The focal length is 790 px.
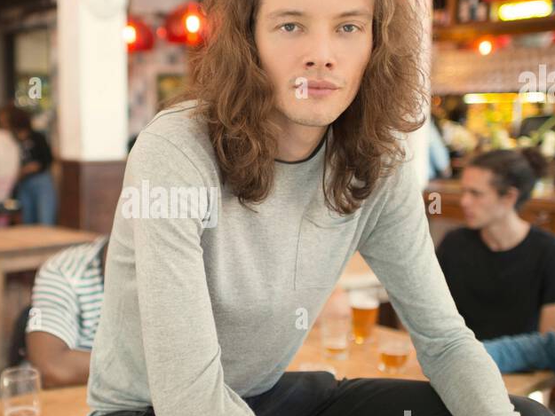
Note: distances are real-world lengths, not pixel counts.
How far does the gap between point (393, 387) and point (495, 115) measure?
20.7 ft

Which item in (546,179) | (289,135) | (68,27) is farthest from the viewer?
(546,179)

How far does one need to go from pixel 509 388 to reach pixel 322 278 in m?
0.79

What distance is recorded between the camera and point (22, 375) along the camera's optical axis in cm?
150

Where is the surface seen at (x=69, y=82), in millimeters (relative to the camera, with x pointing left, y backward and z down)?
(1203, -4527, -732)

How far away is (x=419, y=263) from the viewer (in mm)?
1295

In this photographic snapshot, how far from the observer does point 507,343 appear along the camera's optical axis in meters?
1.98

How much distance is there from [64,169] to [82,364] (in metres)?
2.81

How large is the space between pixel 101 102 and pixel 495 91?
3886mm

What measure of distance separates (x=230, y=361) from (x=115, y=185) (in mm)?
3562

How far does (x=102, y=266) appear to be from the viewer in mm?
2101

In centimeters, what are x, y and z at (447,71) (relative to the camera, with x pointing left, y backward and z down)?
(-151, -752, -123)

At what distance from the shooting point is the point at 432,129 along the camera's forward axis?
5.58 m

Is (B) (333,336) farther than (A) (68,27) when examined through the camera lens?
No

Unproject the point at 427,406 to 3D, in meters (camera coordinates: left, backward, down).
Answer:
(-0.23, -1.27, 0.31)

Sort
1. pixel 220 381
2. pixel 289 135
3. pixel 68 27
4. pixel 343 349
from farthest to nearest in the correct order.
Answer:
pixel 68 27
pixel 343 349
pixel 289 135
pixel 220 381

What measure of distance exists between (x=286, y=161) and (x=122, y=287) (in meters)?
0.30

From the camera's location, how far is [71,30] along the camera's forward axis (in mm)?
4439

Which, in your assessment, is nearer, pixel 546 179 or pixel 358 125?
pixel 358 125

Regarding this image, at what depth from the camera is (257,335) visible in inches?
45.8

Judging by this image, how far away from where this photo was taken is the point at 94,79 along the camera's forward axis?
14.8ft

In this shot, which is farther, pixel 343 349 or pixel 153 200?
pixel 343 349

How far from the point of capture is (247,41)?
3.65ft
